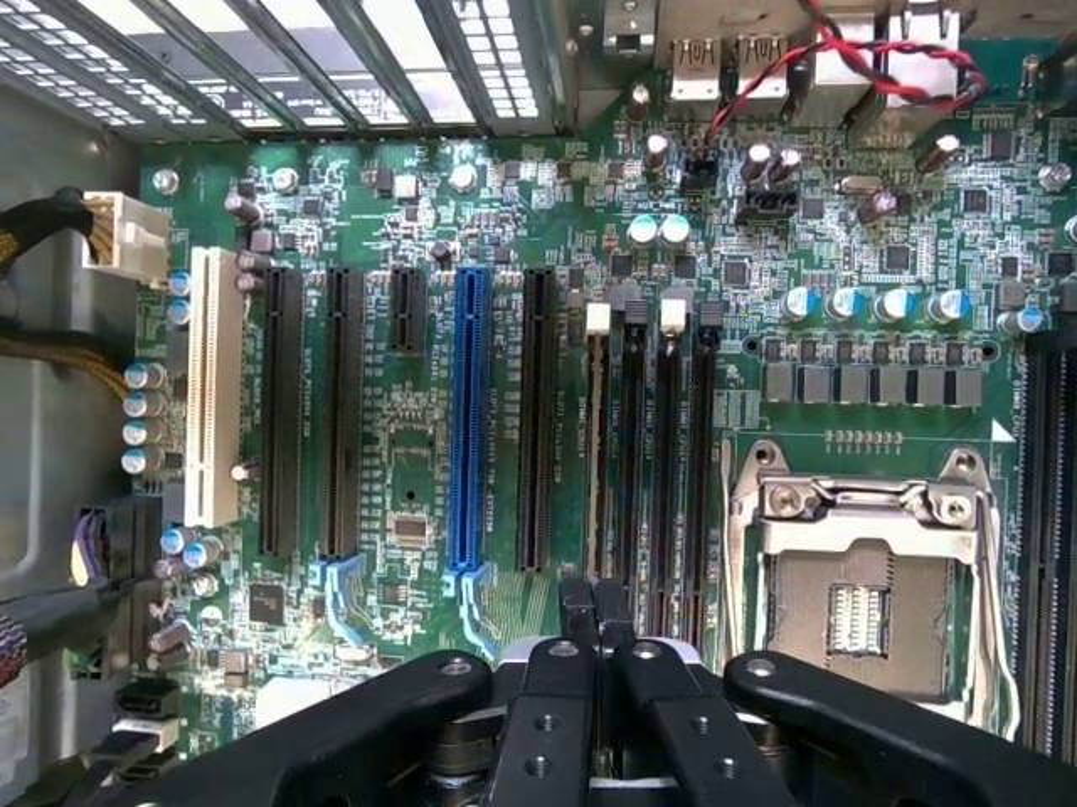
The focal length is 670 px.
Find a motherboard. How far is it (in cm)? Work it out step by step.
Location: (446, 377)
Edges: (127, 407), (1053, 390)
Apparent size = √((1053 - 127)² + (407 - 390)²) = 926 px
Real size ≈ 27.5 cm
Depth = focal length × real size / apparent size = 670 × 27.5 / 926 = 19.9 cm
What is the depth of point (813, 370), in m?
0.19
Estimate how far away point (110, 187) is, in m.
0.21
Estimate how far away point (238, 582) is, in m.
0.21
